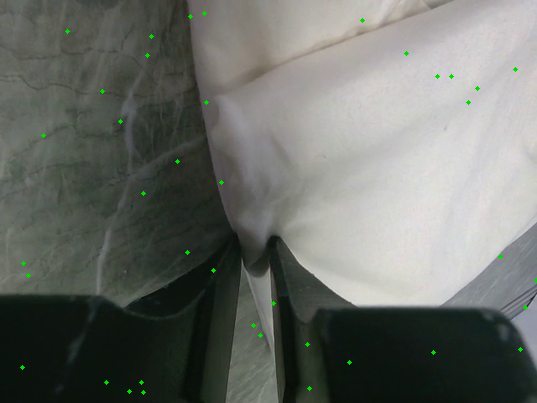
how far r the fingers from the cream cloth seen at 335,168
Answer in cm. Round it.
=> 5
